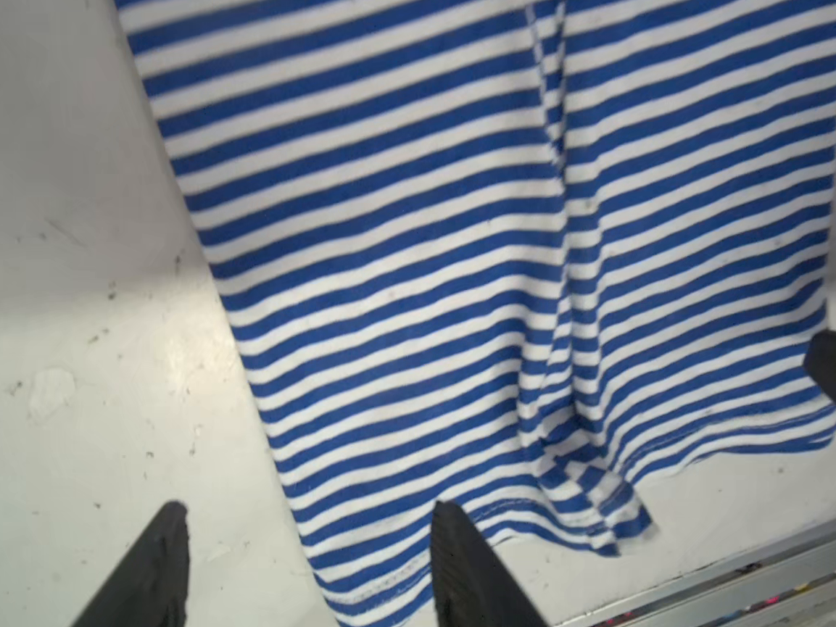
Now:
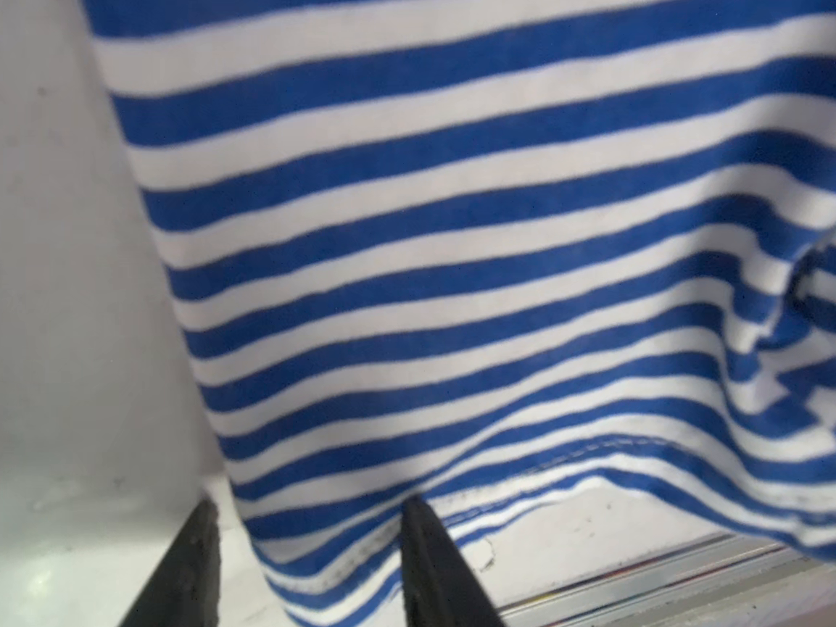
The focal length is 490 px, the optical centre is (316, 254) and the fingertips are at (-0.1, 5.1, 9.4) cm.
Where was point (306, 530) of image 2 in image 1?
[342, 561]
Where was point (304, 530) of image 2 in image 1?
[341, 561]
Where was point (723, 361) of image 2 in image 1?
[529, 457]
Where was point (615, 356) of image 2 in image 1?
[483, 455]
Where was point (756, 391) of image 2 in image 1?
[539, 465]
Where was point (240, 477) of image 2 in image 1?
[304, 532]
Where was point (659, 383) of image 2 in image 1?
[514, 467]
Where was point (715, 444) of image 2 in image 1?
[544, 498]
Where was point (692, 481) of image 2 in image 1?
[547, 522]
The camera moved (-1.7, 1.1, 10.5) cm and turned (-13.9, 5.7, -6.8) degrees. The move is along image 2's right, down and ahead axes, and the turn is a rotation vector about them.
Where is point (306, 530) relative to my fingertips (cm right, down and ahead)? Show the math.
Same point in image 1: (342, 561)
Lens distortion: small, but non-square pixels can throw off triangulation
Depth by eye ≈ 8.6 cm
Right of the camera ≈ -0.2 cm
Down from the camera ≈ 4.5 cm
From the fingertips = (right, down, depth) − fingertips = (-0.2, 4.5, 8.6) − (-0.1, 5.1, 9.4) = (-0.1, -0.6, -0.8) cm
Would the fingertips close on that exact spot? yes
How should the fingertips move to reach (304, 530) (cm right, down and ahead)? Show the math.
Same point in image 1: (341, 561)
Lens distortion: small, but non-square pixels can throw off triangulation
Depth by eye ≈ 8.6 cm
Right of the camera ≈ -0.2 cm
Down from the camera ≈ 4.5 cm
From the fingertips = (right, down, depth) − fingertips = (-0.2, 4.5, 8.6) − (-0.1, 5.1, 9.4) = (-0.1, -0.6, -0.8) cm
Would the fingertips close on that exact spot? yes
